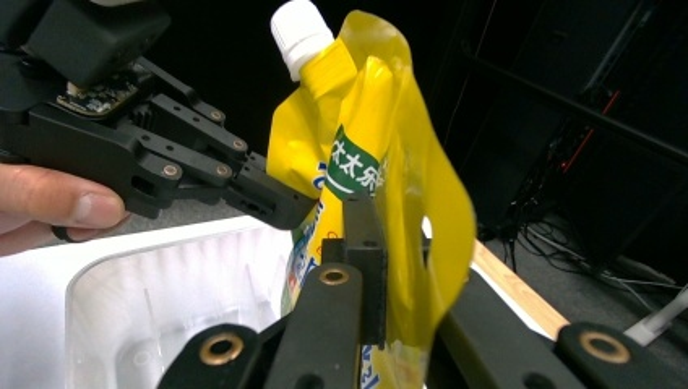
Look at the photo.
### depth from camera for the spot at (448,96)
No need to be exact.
I'd estimate 129 cm.

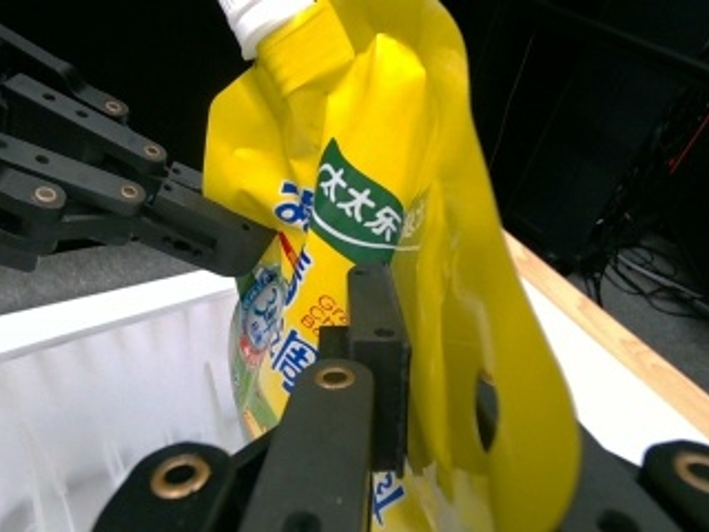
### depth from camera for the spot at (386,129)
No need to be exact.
I'd estimate 10 cm.

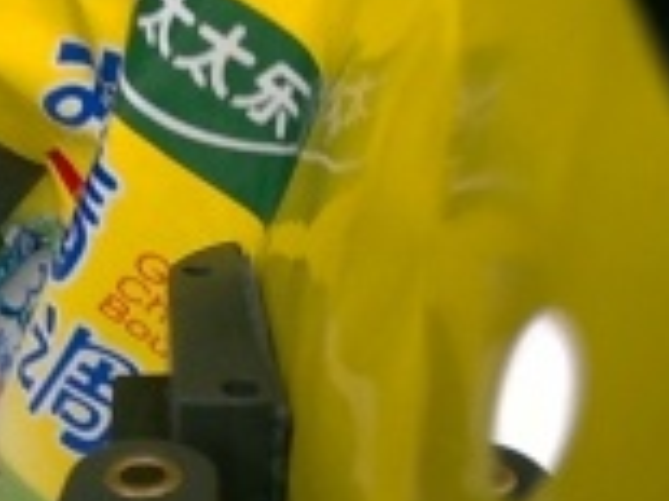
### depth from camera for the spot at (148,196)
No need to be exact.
I'd estimate 11 cm.

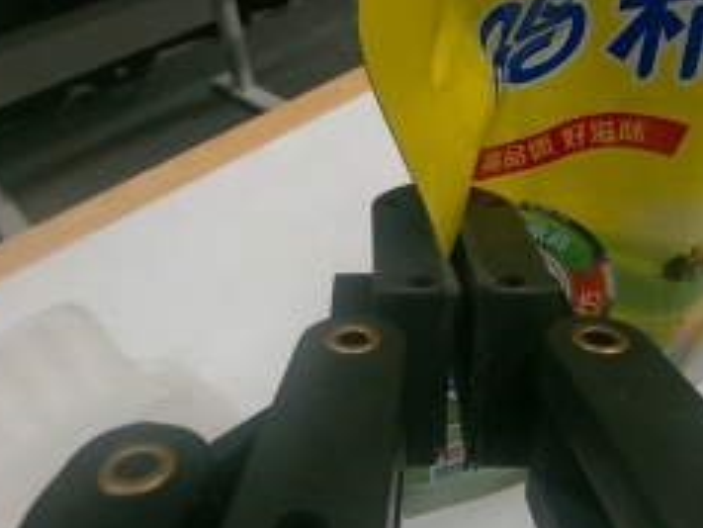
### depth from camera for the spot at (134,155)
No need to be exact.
I'd estimate 178 cm.

